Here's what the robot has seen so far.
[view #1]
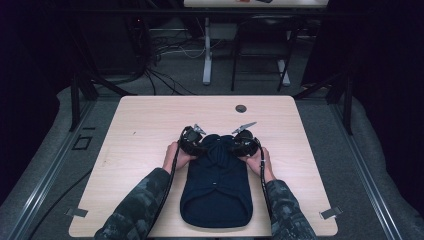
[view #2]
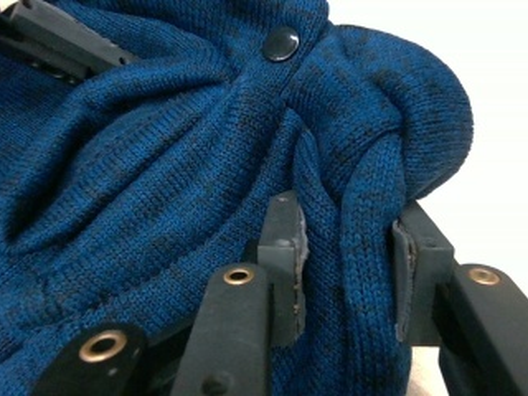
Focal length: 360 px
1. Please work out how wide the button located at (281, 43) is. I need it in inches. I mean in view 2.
0.4 inches
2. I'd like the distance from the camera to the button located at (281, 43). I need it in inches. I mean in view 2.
3.7 inches
